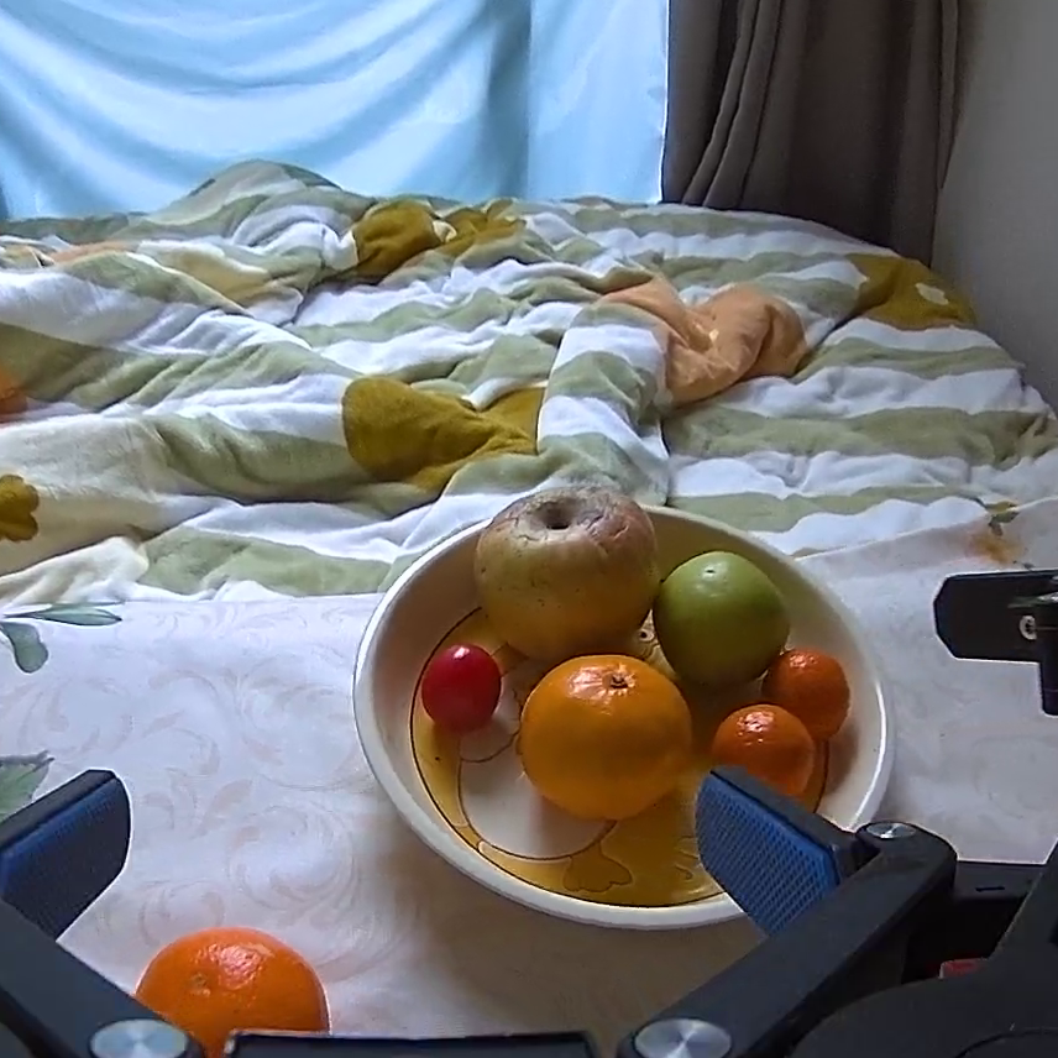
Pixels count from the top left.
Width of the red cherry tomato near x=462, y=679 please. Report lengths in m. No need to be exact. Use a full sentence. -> For the red cherry tomato near x=462, y=679, the width is 0.03 metres.
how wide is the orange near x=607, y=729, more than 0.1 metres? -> no
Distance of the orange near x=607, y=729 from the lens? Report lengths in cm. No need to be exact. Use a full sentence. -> The range from the camera to the orange near x=607, y=729 is 28 centimetres.
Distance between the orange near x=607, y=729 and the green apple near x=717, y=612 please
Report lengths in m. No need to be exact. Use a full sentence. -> The distance from the orange near x=607, y=729 to the green apple near x=717, y=612 is 0.07 metres.
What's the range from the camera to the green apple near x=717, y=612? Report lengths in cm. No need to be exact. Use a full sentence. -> In camera coordinates, the green apple near x=717, y=612 has a depth of 32 centimetres.
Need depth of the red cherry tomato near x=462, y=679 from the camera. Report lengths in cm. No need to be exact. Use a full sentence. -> Seen from the camera, the red cherry tomato near x=462, y=679 lies at a depth of 32 centimetres.
